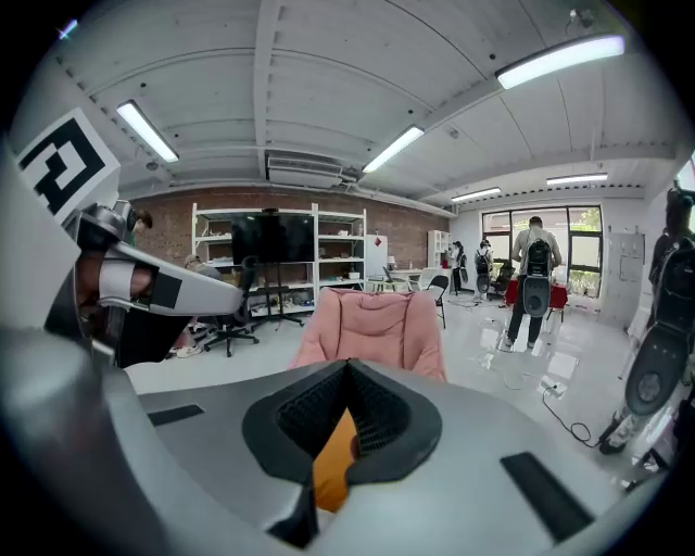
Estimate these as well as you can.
Depth-wise, of the surface at (311, 288) and the surface at (387, 332), the nearer is the surface at (387, 332).
Checking the chair near (374, 325) against the surface at (222, 168), the farther from the camera turns out to be the surface at (222, 168).
From the lens, the surface at (458, 228) is about 475cm away.
The image puts the surface at (364, 228) at a depth of 311cm.
As far as I can tell, the surface at (323, 199) is 335cm from the camera.
The z-distance from the camera to the surface at (279, 336) is 215cm.
